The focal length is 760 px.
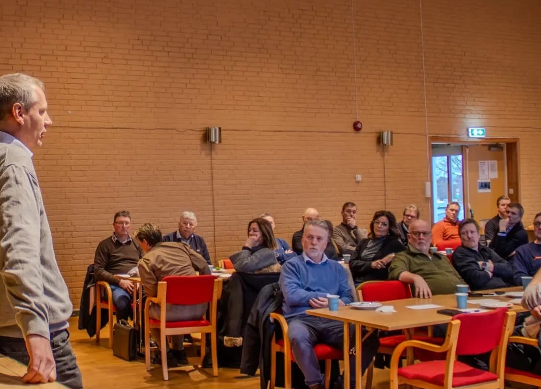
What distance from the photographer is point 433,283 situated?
5924mm

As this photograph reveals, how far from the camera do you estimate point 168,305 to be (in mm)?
6400

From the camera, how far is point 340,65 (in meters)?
11.1

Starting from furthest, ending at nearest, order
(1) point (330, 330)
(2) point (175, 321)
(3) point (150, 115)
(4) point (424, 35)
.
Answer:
(4) point (424, 35), (3) point (150, 115), (2) point (175, 321), (1) point (330, 330)

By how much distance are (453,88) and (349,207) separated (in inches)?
126

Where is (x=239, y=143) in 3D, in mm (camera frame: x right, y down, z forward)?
(-413, -682, 10246)

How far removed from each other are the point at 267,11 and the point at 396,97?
245 cm

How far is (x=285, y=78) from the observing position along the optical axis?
10.6 meters

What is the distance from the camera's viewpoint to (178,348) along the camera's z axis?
6845mm

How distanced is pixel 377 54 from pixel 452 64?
4.79 ft

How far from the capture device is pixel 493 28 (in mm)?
12513

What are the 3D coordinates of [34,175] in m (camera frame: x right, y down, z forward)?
(-0.74, -0.06, 2.42)

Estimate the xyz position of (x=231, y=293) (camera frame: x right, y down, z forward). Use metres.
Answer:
(-0.33, 0.83, 6.46)

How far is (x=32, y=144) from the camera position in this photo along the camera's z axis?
8.10ft

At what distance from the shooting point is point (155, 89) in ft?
32.0

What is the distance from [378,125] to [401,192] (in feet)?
3.52

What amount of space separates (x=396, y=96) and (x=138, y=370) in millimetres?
6461

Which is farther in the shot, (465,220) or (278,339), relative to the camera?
(465,220)

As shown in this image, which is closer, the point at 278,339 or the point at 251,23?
the point at 278,339

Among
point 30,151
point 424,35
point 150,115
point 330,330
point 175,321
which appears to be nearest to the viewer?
point 30,151

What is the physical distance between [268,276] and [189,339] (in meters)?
1.87

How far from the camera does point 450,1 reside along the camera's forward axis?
1209cm
